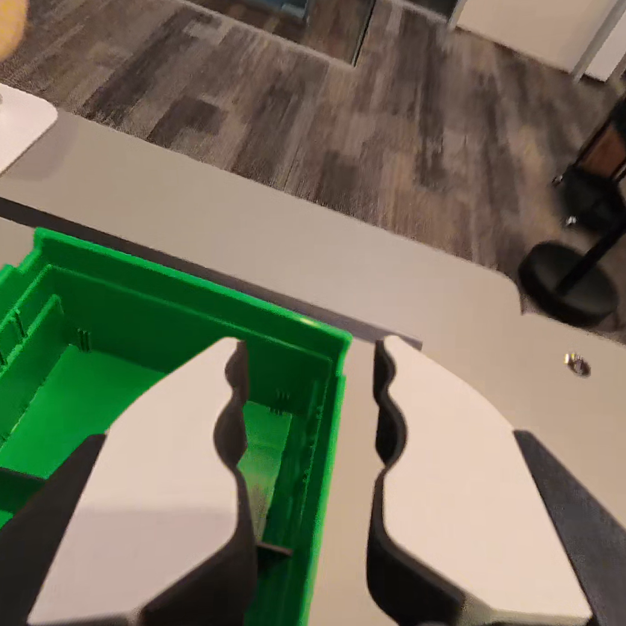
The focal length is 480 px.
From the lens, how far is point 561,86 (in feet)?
11.292

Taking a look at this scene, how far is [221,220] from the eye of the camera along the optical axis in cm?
52.3

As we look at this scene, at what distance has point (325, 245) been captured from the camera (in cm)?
54.6

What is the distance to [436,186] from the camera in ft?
7.034

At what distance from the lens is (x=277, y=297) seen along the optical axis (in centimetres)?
47.6

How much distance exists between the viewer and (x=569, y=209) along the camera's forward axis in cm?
233.7

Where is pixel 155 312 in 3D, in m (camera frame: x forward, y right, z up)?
(0.338, -0.109, -0.003)

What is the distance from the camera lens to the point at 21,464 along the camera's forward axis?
0.307 m

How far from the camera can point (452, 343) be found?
503 millimetres

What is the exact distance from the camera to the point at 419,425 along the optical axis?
0.093m
